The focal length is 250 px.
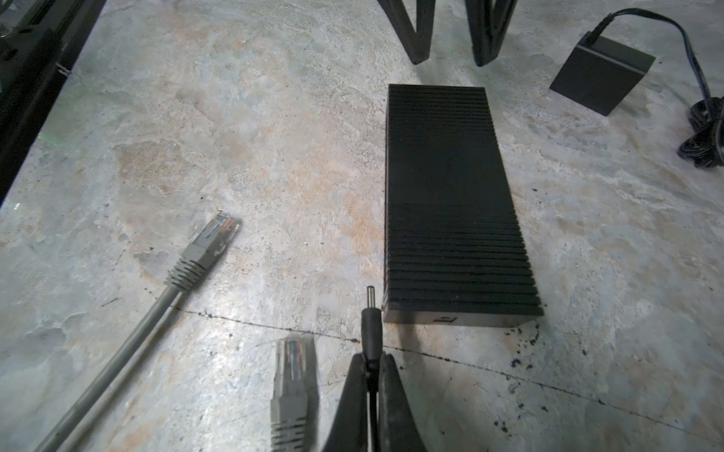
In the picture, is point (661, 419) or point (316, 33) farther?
point (316, 33)

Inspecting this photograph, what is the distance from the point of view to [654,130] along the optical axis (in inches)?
7.74

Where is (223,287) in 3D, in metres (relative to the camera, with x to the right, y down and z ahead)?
(-0.080, 0.033, 0.137)

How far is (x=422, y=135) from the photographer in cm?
15.5

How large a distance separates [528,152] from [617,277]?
0.090 m

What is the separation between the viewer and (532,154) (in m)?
0.183

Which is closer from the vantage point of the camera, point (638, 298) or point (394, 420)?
point (394, 420)

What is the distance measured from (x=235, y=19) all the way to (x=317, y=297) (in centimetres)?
28.5

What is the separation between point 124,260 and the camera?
0.142 meters

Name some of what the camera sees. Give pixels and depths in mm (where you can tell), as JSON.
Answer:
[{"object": "black barrel plug", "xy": [371, 325]}, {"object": "narrow black ribbed box", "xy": [451, 203], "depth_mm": 133}, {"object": "small black adapter", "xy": [600, 74], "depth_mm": 189}]

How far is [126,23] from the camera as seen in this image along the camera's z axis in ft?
0.829

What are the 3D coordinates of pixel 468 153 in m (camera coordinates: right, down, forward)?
(0.056, -0.038, 0.149)

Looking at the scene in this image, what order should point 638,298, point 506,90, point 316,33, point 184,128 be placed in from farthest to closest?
1. point 316,33
2. point 506,90
3. point 184,128
4. point 638,298

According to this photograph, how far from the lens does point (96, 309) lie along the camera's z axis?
0.428ft

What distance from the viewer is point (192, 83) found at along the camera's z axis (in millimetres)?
213

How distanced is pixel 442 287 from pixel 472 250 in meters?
0.024

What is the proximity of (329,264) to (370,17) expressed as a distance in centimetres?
25.5

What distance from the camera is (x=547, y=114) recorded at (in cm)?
20.2
